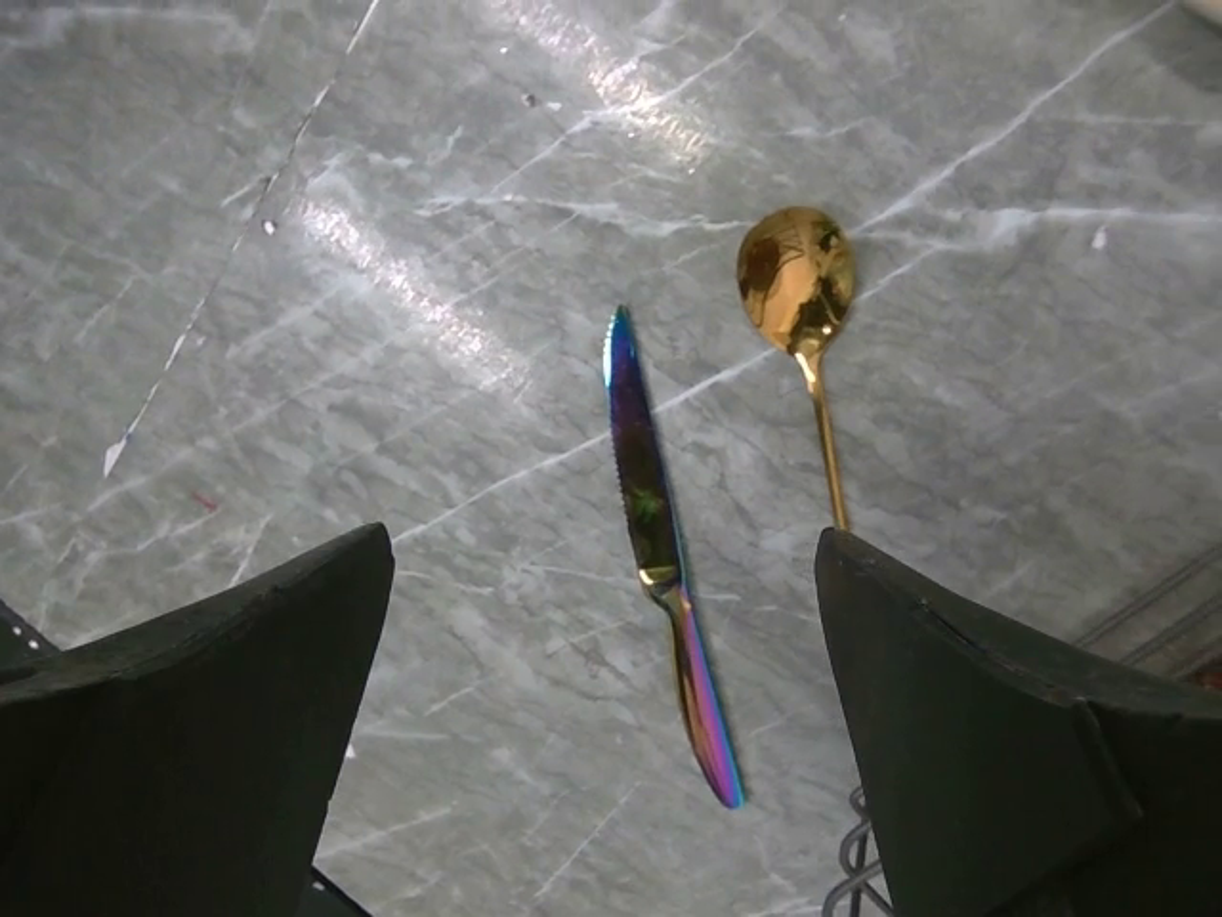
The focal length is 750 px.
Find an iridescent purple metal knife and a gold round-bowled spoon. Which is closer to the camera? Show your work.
Iridescent purple metal knife: pixel (659, 554), depth ≈ 30.6 cm
Gold round-bowled spoon: pixel (795, 283), depth ≈ 25.4 cm
Compare the depths: 25.4 < 30.6
Closer to the camera: gold round-bowled spoon
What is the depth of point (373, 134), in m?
0.291
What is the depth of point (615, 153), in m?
0.276
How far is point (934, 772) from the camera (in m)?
0.093
